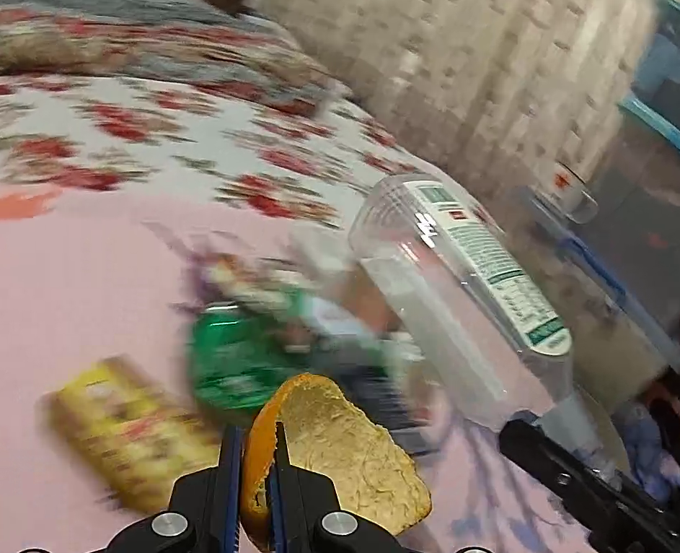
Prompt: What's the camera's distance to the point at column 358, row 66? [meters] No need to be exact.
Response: Approximately 1.86 m.

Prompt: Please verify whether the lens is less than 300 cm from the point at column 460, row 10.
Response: Yep.

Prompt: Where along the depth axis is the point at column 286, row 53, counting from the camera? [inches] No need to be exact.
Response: Approximately 64 in.

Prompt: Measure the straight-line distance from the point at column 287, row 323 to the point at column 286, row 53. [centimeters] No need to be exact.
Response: Approximately 162 cm.

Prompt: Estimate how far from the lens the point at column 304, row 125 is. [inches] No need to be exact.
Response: Approximately 59 in.

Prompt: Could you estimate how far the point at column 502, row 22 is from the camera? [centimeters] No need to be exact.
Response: Approximately 139 cm.

